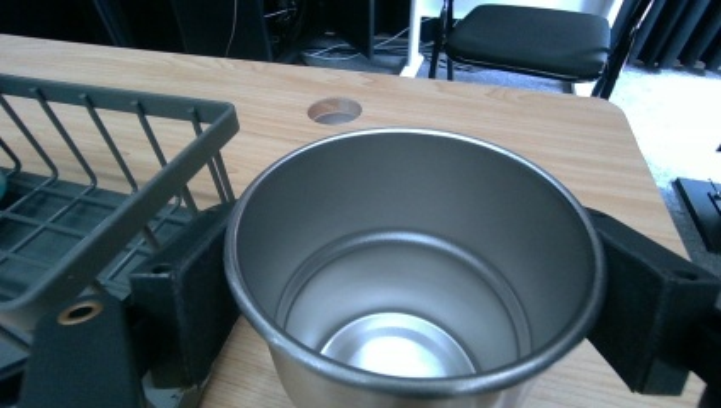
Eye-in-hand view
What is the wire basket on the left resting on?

The wire basket is resting on the wooden tabletop.

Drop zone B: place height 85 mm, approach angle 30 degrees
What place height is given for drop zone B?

85 mm

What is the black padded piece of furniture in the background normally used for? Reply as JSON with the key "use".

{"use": "sitting on"}

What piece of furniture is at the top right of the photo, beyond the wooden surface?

A black chair

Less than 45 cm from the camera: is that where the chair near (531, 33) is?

No

